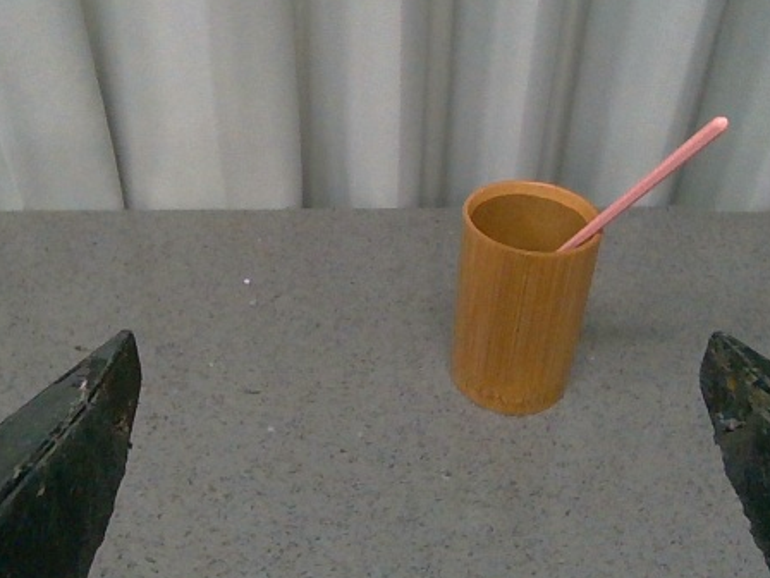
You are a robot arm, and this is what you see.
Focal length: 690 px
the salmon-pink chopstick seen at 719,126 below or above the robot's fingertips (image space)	above
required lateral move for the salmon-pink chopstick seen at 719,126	right
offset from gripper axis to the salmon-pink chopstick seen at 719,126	168 millimeters right, then 65 millimeters down
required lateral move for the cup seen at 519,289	right
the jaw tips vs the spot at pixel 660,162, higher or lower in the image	lower
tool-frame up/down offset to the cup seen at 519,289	169 millimeters down
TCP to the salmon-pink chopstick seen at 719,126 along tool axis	224 millimeters
